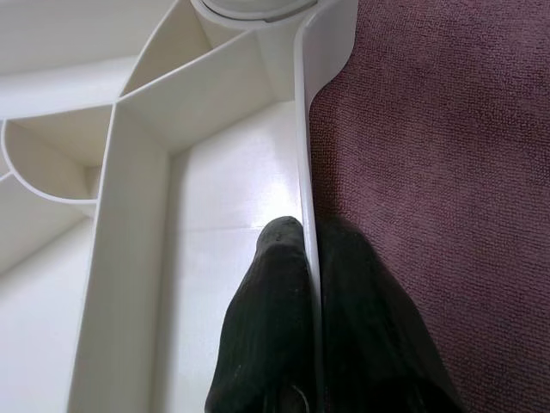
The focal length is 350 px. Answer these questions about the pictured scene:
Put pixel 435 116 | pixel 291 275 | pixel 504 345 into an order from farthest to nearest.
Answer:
1. pixel 435 116
2. pixel 504 345
3. pixel 291 275

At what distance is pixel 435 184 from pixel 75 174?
0.509 feet

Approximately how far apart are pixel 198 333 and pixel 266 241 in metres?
0.068

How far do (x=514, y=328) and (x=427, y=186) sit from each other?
0.050m

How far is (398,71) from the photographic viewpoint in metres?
0.144

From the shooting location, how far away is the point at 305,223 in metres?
0.078

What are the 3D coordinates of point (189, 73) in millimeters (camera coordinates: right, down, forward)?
(-32, -49, 129)

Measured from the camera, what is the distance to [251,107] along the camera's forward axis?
0.492 feet

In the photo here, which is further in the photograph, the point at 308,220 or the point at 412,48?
the point at 412,48

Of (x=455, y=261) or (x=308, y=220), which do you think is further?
(x=455, y=261)

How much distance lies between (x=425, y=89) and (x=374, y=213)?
0.185 feet

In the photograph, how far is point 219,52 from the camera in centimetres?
12.4

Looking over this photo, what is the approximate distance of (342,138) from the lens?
0.141 meters

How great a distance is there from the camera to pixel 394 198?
0.124 metres

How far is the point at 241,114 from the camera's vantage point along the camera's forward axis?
15.3 cm

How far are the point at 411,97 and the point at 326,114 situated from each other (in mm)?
34

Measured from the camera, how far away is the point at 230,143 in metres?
0.155

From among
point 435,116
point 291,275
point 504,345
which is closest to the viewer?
point 291,275

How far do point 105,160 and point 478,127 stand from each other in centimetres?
13.6

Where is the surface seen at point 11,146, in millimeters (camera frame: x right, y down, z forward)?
(-108, -25, 142)

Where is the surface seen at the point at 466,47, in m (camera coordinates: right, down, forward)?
(0.078, -0.066, 0.143)

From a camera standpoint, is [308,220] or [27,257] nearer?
[308,220]

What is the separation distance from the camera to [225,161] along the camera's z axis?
15.2 centimetres
